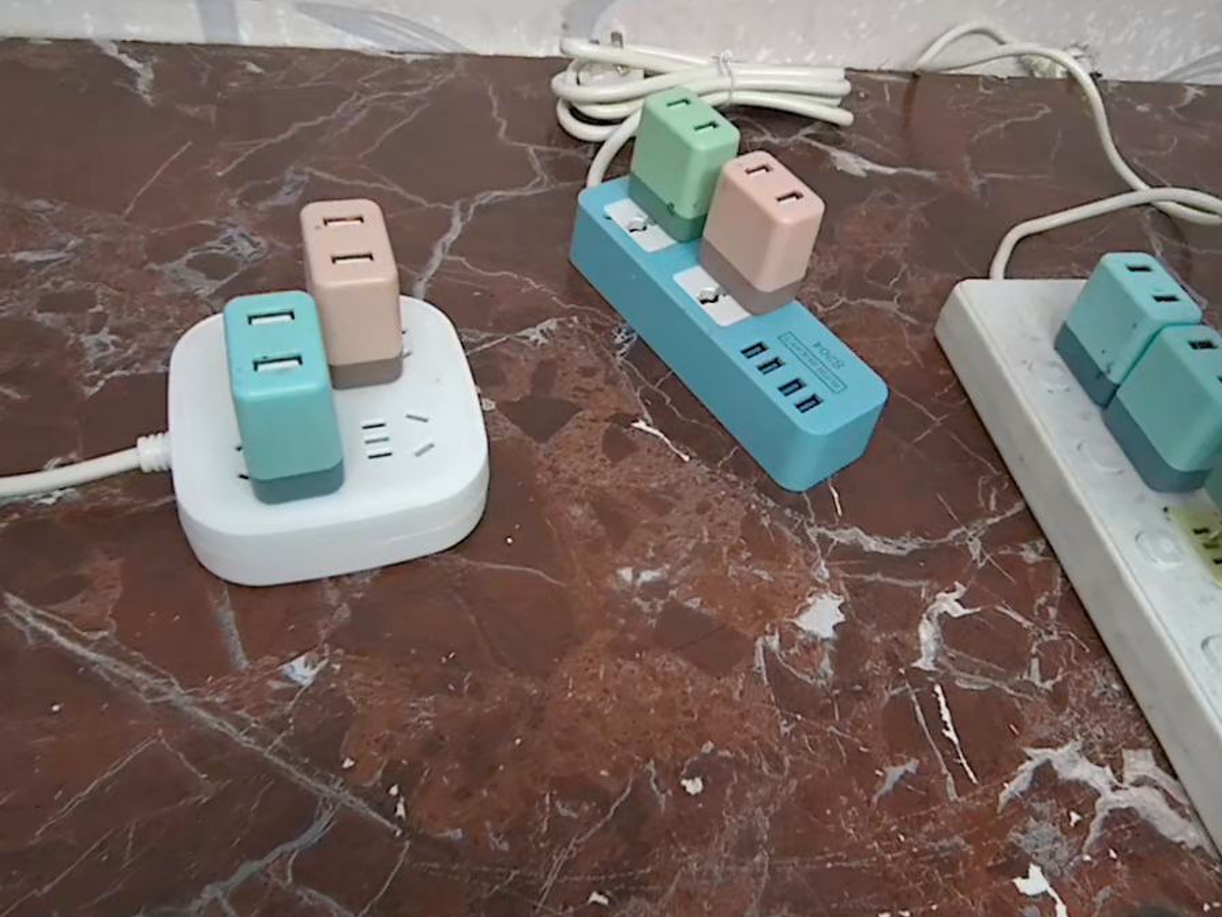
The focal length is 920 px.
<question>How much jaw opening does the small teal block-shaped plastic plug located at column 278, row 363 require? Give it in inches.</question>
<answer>1.0 inches</answer>
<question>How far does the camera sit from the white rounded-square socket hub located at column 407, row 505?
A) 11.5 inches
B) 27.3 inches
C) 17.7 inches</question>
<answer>A</answer>
